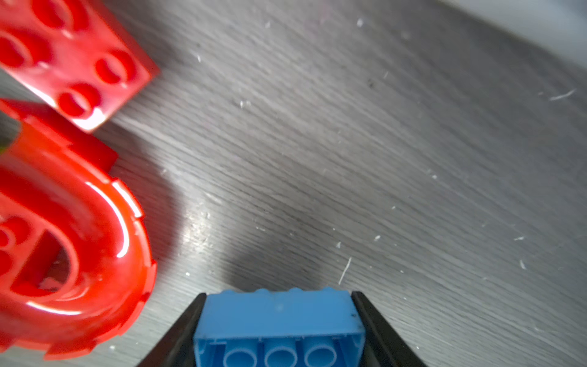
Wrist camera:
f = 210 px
Could you estimate how far the point at [478, 96] is from the camera in centimetres?
Answer: 9.8
Could you estimate how far the arch at [72, 254] is from the camera in centimetres?
Answer: 8.2
Could you estimate how far the point at [295, 35] is from the camera in centimetres?
Answer: 8.7
Could you estimate how far the point at [488, 28] is from the camera in centimetres?
Answer: 9.1
